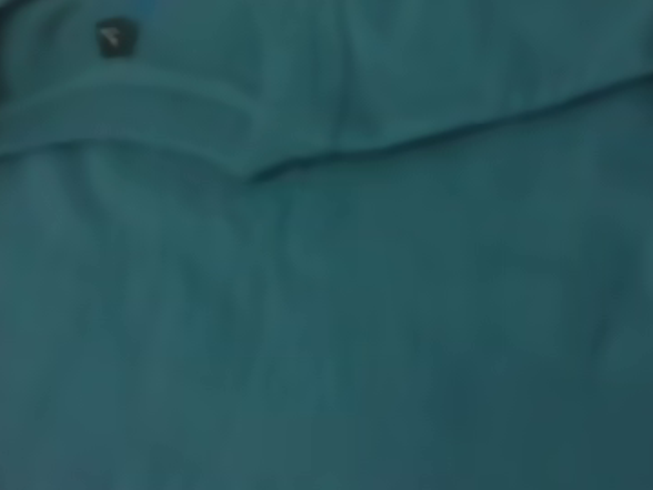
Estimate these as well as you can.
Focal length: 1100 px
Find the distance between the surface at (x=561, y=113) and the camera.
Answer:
About 12.0 inches.
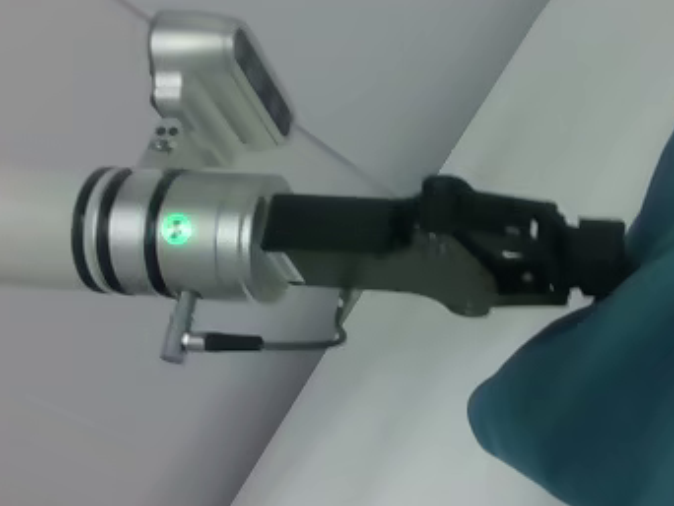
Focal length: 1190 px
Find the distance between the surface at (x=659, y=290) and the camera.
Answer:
About 18.1 inches.
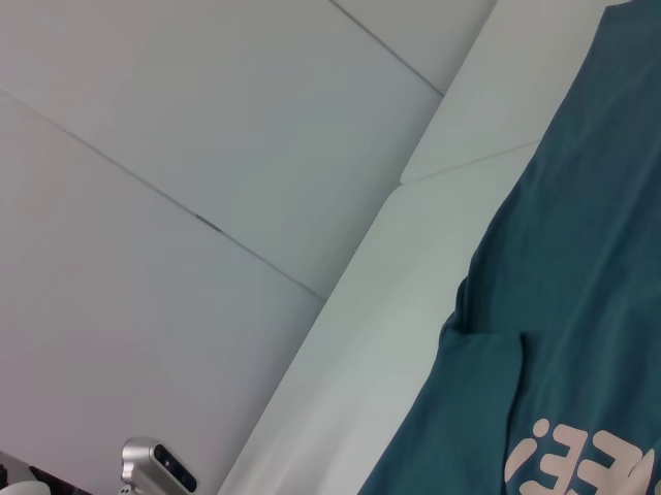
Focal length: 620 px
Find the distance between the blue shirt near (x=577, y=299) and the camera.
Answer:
About 18.1 inches.
